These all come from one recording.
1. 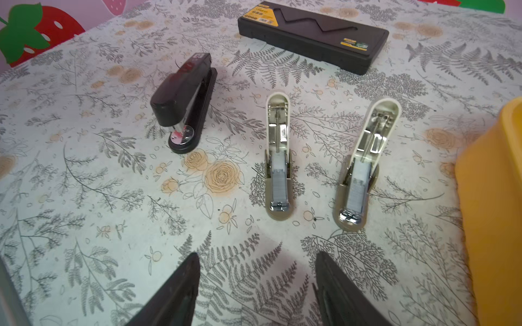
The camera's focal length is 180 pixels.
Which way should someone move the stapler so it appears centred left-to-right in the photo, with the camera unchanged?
right
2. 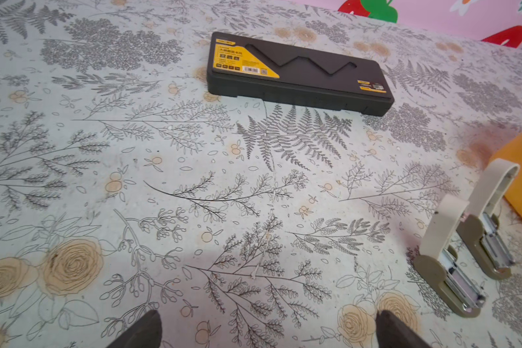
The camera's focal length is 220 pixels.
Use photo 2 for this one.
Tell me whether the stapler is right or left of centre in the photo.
right
